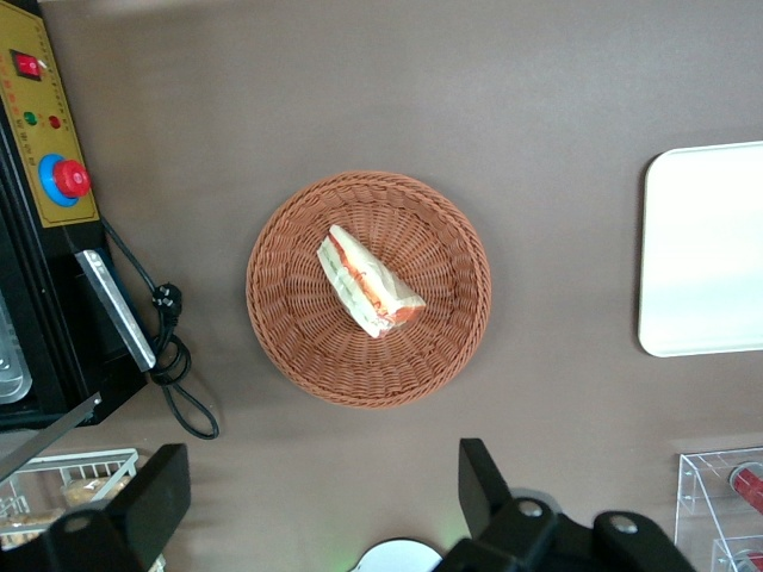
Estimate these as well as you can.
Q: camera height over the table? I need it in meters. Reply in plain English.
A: The camera is 0.583 m above the table.
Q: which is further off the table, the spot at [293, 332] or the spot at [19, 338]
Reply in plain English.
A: Of the spot at [293, 332] and the spot at [19, 338], the spot at [19, 338] is higher.
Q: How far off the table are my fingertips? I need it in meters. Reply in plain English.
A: To bring its tips level with the table, the hand must descend 0.439 m.
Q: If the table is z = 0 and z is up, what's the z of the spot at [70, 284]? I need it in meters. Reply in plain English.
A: Relative to the table, the height of the spot at [70, 284] is 0.106 m.
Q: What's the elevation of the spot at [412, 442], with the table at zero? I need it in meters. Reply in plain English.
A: Measured up from the table, the spot at [412, 442] is at 0.000 m.
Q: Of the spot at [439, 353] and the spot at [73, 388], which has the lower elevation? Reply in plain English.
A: Of the spot at [439, 353] and the spot at [73, 388], the spot at [439, 353] is lower.
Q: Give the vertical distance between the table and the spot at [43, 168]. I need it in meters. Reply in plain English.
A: Relative to the table, the height of the spot at [43, 168] is 0.095 m.
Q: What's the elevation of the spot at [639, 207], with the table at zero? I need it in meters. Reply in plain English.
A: Measured up from the table, the spot at [639, 207] is at 0.000 m.
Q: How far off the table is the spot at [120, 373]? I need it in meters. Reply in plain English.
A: The spot at [120, 373] is 0.066 m above the table.
